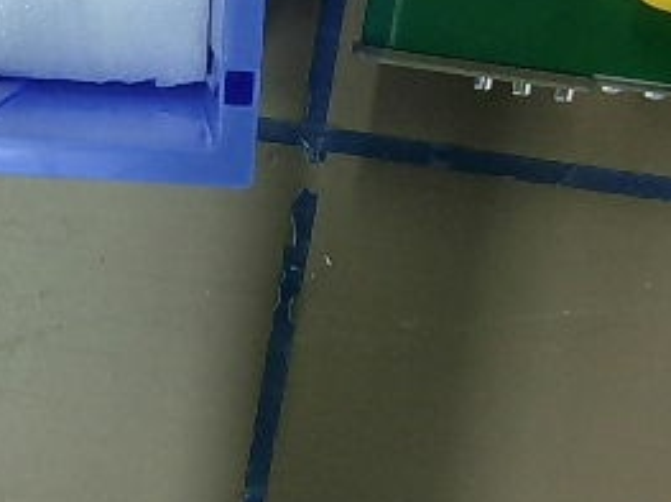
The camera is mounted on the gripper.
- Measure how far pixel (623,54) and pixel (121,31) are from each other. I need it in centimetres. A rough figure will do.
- ~18 centimetres
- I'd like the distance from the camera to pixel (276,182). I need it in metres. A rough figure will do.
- Around 0.49 metres.
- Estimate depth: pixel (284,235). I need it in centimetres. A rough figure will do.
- Estimated at 50 centimetres.
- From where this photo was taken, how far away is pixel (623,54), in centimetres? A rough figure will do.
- Maybe 42 centimetres.
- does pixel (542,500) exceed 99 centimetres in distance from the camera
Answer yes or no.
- No.
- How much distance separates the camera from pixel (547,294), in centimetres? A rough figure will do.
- Roughly 52 centimetres from the viewpoint.
